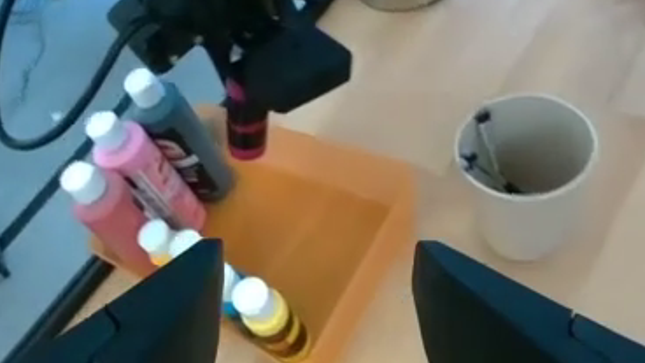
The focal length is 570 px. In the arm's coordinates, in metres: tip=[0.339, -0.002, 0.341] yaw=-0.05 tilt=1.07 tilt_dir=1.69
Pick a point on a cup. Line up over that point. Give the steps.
Cup: at (526, 141)
Where the gripper would land: below the picture
Error right in the picture: about 0.110 m
Error up in the picture: about 0.220 m
Picture right, in the arm's axes = (cos(yaw), sin(yaw)) = (cos(-0.05), sin(-0.05)) = (0.999, -0.050)
Picture up, in the arm's axes = (-sin(yaw), cos(yaw)) = (0.050, 0.999)
Move = error right * picture right + error up * picture up = 0.110 * (0.999, -0.050) + 0.220 * (0.050, 0.999) = (0.121, 0.214) m
New position = tip + move = (0.339, -0.002) + (0.121, 0.214) = (0.460, 0.212) m
Length of the move = sqrt(0.121^2 + 0.214^2) = 0.246 m
Lined up before moving (within 0.02 m)? 0.246 >= 0.02, so no
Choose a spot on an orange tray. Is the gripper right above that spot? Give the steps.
Orange tray: at (312, 221)
Where the gripper would land: below the picture
Error right in the picture: about -0.069 m
Error up in the picture: about 0.247 m
Picture right, in the arm's axes = (cos(yaw), sin(yaw)) = (cos(-0.05), sin(-0.05)) = (0.999, -0.050)
Picture up, in the arm's axes = (-sin(yaw), cos(yaw)) = (0.050, 0.999)
Move = error right * picture right + error up * picture up = -0.069 * (0.999, -0.050) + 0.247 * (0.050, 0.999) = (-0.057, 0.250) m
New position = tip + move = (0.339, -0.002) + (-0.057, 0.250) = (0.282, 0.248) m
Length of the move = sqrt((-0.057)^2 + 0.250^2) = 0.256 m
Lined up (within 0.02 m)? 0.256 >= 0.02, so no
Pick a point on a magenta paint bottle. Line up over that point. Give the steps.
Magenta paint bottle: at (125, 151)
Where the gripper would land: below the picture
Error right in the picture: about -0.198 m
Error up in the picture: about 0.255 m
Picture right, in the arm's axes = (cos(yaw), sin(yaw)) = (cos(-0.05), sin(-0.05)) = (0.999, -0.050)
Picture up, in the arm's axes = (-sin(yaw), cos(yaw)) = (0.050, 0.999)
Move = error right * picture right + error up * picture up = -0.198 * (0.999, -0.050) + 0.255 * (0.050, 0.999) = (-0.185, 0.265) m
New position = tip + move = (0.339, -0.002) + (-0.185, 0.265) = (0.154, 0.263) m
Length of the move = sqrt((-0.185)^2 + 0.265^2) = 0.323 m
Lined up before moving (within 0.02 m)? 0.323 >= 0.02, so no
